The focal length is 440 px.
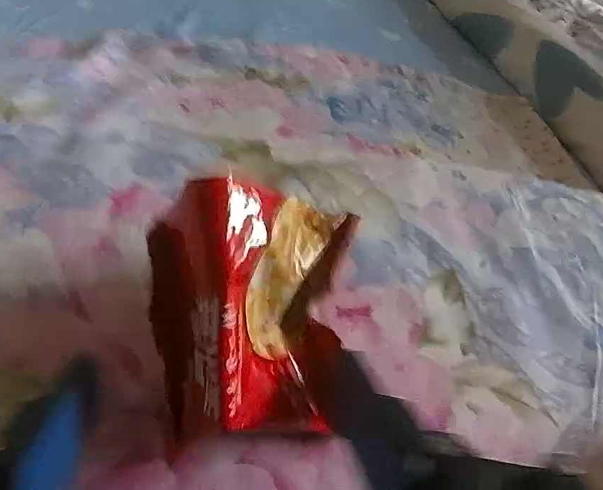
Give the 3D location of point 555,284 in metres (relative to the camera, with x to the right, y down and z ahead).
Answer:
(0.133, 0.020, 0.200)

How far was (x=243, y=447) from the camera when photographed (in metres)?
0.122

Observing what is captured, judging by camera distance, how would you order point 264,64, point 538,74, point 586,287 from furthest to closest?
1. point 538,74
2. point 264,64
3. point 586,287

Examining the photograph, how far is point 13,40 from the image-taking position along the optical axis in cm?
40.0

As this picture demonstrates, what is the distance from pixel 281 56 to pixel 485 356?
39.2cm

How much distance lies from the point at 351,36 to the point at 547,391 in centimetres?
53.8

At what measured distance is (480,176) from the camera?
0.246m

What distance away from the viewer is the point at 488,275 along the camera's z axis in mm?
192

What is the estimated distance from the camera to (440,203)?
0.218m

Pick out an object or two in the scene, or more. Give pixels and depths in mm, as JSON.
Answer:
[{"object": "red snack bag", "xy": [233, 319], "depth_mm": 92}]

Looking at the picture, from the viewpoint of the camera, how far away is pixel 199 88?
0.374 metres

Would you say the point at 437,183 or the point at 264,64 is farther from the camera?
the point at 264,64

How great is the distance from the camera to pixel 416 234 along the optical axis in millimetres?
199

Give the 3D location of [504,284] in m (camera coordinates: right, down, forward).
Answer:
(0.097, 0.018, 0.191)

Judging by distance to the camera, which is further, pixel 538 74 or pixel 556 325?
pixel 538 74

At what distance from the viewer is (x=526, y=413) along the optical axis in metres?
0.149

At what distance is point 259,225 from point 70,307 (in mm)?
84

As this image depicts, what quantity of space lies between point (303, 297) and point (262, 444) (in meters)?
0.047
